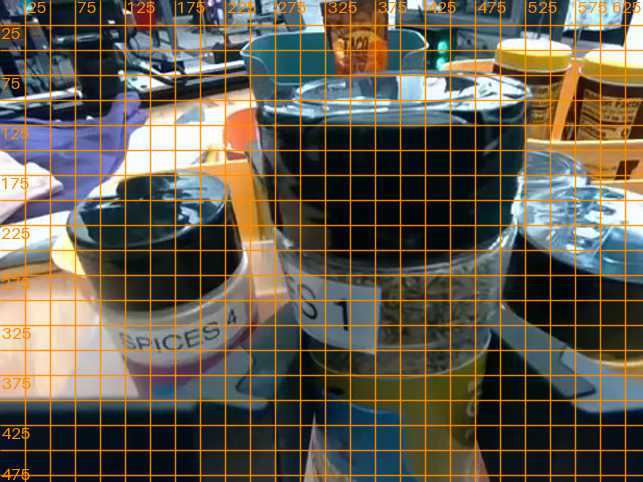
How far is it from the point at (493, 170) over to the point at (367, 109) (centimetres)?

The distance of the point at (493, 170) from the point at (367, 109) is about 2 cm.

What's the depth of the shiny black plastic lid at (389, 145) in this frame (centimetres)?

The shiny black plastic lid at (389, 145) has a depth from the camera of 6 cm.

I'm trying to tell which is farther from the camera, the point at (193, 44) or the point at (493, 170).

Comparing the point at (193, 44) with the point at (493, 170), the object at greater depth is the point at (193, 44).

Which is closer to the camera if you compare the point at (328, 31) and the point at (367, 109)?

Comparing the point at (328, 31) with the point at (367, 109), the nearer to the camera is the point at (367, 109).

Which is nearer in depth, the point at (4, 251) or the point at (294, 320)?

The point at (4, 251) and the point at (294, 320) differ in depth, and the closer of them is the point at (294, 320).

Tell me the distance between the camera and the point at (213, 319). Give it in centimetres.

The point at (213, 319) appears at a camera distance of 13 cm.

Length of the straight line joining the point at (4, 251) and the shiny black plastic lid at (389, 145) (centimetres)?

Measured in 3D, the distance from the point at (4, 251) to the shiny black plastic lid at (389, 145) is 32 cm.

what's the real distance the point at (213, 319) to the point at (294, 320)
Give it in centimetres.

As the crow flies, the point at (213, 319) to the point at (294, 320) is 5 cm.

